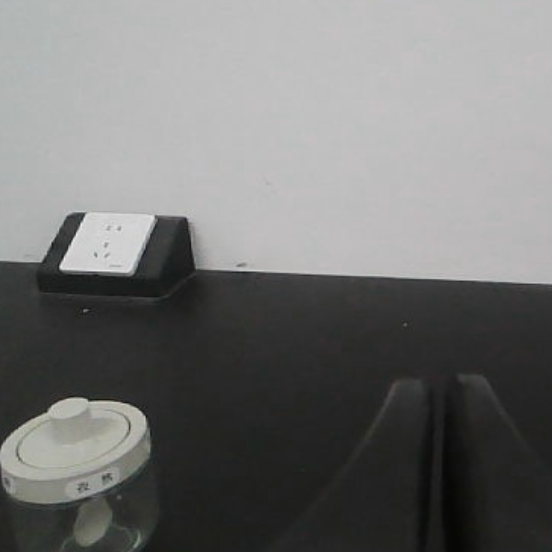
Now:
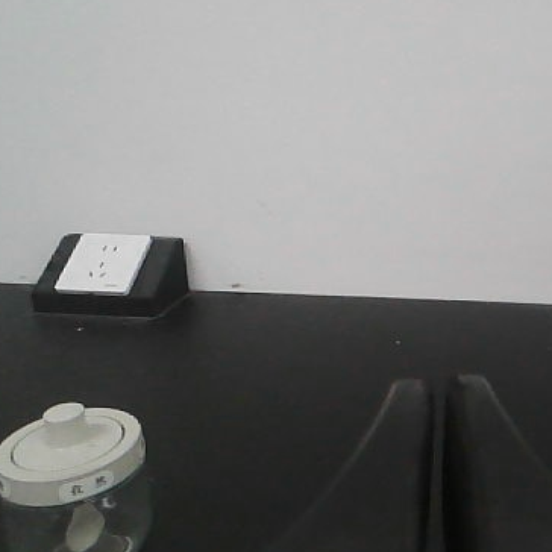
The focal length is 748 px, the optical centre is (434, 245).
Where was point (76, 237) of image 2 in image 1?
[80, 216]
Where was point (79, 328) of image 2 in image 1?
[85, 310]
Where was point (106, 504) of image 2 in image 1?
[115, 495]
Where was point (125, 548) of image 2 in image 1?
[134, 540]
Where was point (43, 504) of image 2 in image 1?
[49, 501]
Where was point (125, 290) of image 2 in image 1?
[130, 271]
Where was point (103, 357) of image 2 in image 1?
[109, 340]
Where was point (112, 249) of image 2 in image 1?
[117, 229]
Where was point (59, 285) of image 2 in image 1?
[64, 266]
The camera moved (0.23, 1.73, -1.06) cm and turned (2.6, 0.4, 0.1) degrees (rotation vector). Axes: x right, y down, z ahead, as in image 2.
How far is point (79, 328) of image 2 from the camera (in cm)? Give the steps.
Match in image 1: (85, 310)
Lens distortion: small
With the camera's turn undone = (85, 310) rotated by (-2.6, -0.4, -0.1) degrees = (77, 345)
Shift in y = 345 - 328 = 17 px
Pixels from centre = 345 - 245 = 100 px
Depth = (focal length * move down - pixels from centre * move ahead) / shift = (748 * 1.73 - 100 * (-1.06)) / 17 = (1294.04 - (-106)) / 17 = 1400.04 / 17 = 82.4 cm
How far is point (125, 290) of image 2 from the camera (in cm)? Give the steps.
Match in image 1: (130, 271)
Lens distortion: small
With the camera's turn undone = (130, 271) rotated by (-2.6, -0.4, -0.1) degrees = (123, 306)
Shift in y = 306 - 290 = 16 px
Pixels from centre = 306 - 245 = 61 px
Depth = (focal length * move down - pixels from centre * move ahead) / shift = (748 * 1.73 - 61 * (-1.06)) / 16 = (1294.04 - (-64.66)) / 16 = 1358.7 / 16 = 84.9 cm
